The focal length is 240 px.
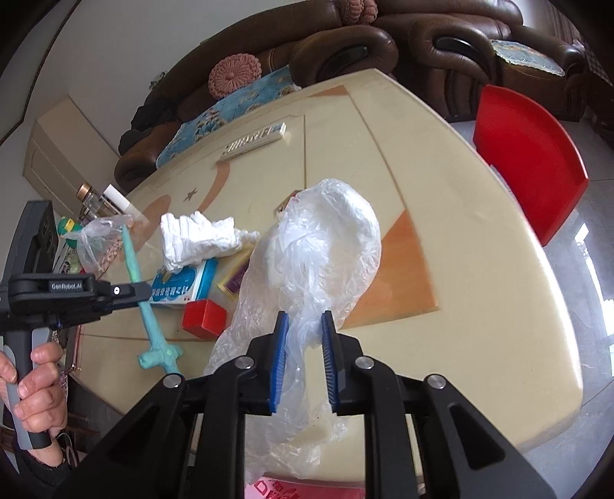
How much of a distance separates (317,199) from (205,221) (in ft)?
0.511

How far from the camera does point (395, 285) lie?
17.0 centimetres

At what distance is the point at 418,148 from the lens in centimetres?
24.0

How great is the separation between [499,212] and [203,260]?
30.7cm

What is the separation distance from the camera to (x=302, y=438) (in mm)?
132

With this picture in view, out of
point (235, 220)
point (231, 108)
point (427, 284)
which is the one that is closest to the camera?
point (427, 284)

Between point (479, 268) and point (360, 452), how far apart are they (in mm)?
159

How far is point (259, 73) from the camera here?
1.103 m

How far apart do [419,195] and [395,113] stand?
0.652ft

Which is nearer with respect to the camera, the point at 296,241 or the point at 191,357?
the point at 296,241

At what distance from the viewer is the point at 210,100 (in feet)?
4.136

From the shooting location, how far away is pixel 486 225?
159 mm

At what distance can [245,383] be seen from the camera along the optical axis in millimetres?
69

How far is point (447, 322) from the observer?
139mm

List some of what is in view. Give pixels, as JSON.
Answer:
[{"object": "sofa", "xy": [345, 50]}]

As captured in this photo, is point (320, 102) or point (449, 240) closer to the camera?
point (449, 240)

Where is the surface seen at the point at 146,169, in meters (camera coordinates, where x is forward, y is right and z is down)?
(1.201, -1.022, -0.582)

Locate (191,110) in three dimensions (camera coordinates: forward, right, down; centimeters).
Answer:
(132.9, -82.0, -108.7)
